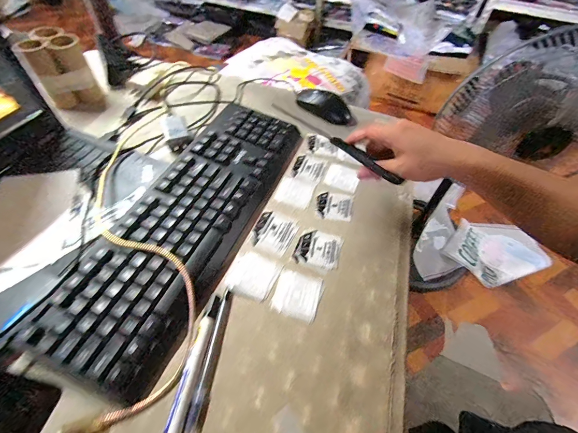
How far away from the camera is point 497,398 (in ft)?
3.155

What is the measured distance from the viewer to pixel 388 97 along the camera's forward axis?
206.6 cm

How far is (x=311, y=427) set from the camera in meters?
0.272

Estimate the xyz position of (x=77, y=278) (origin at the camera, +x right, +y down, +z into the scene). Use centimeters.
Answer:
(-22.5, 6.7, 31.8)

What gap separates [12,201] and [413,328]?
1166 millimetres

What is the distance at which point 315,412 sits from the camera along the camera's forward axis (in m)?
0.279

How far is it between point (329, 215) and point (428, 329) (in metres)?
0.921

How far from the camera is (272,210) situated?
1.395 feet

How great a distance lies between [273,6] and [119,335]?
2836 millimetres

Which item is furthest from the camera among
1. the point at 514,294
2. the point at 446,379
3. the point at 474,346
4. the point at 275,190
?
the point at 514,294

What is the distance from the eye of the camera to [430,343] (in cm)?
107.0

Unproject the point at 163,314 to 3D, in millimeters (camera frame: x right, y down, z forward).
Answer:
(-129, 101, 307)

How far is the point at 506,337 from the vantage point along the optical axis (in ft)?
3.672

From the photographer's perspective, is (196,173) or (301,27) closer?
(196,173)

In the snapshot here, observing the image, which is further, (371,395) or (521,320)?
(521,320)

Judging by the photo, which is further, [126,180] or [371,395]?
[126,180]

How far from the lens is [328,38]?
7.439ft

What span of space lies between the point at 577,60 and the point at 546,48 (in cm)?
17.7

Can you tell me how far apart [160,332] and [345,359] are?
19.0 cm

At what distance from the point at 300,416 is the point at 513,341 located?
1.212 meters

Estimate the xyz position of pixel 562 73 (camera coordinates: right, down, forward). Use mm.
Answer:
(1609, -842, 1751)

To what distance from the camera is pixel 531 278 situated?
47.25 inches

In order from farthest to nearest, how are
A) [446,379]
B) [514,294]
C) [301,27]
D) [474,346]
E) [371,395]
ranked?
[301,27] → [514,294] → [474,346] → [446,379] → [371,395]
